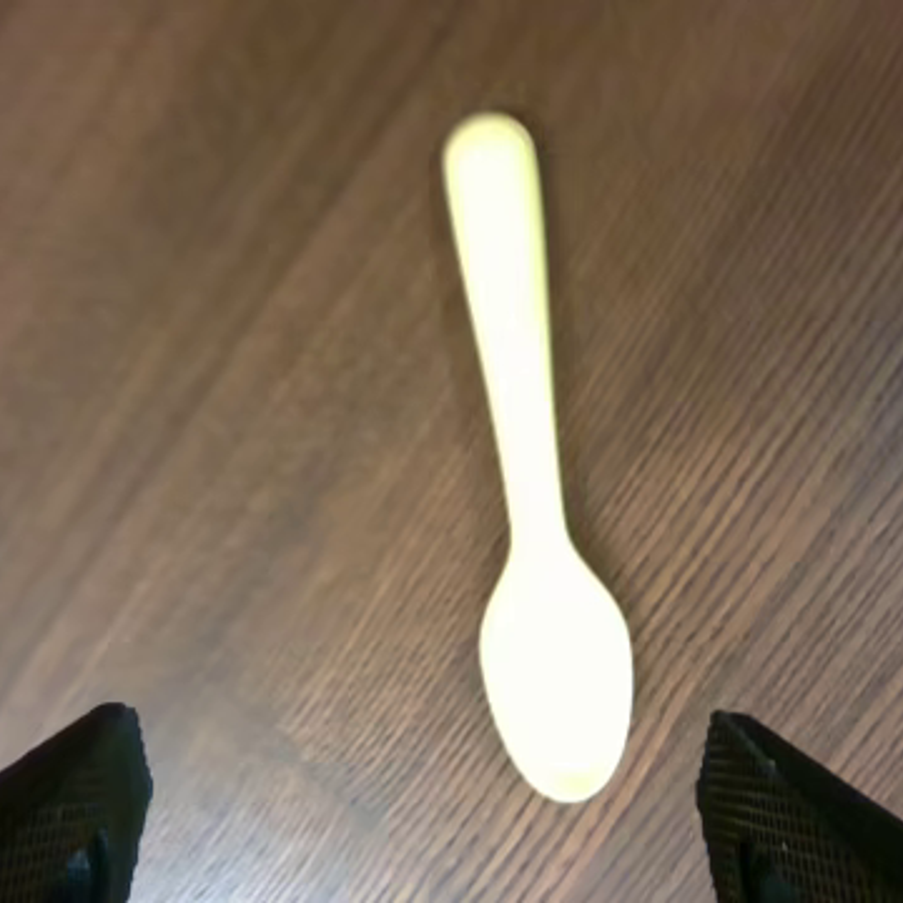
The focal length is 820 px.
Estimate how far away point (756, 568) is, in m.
0.186
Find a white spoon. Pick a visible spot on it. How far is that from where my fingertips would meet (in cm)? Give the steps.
Where the fingertips would meet: pixel (419, 747), depth ≈ 9.5 cm
White spoon: pixel (555, 635), depth ≈ 18.9 cm
Forward = object depth - fingertip depth = 18.9 - 9.5 = 9.4 cm
Right of the fingertips ≈ 3.1 cm
Down from the fingertips ≈ 0.9 cm
Straight-line distance = √(forward² + right² + down²) = √(9.4² + 3.1² + 0.9²) = 9.9 cm
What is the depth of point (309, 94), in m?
0.217
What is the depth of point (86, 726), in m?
0.084
